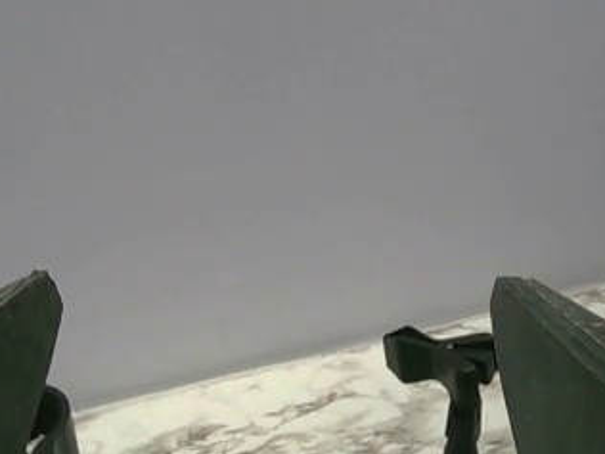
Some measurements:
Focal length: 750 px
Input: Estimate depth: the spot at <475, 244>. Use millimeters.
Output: Approximately 910 mm
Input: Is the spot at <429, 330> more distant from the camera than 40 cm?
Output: Yes
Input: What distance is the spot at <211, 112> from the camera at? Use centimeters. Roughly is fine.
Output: Approximately 72 cm
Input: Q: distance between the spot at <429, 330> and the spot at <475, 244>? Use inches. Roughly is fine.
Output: Approximately 5 in
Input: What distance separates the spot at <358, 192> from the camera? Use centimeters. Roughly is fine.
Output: Approximately 82 cm
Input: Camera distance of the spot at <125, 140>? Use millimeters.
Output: Approximately 705 mm
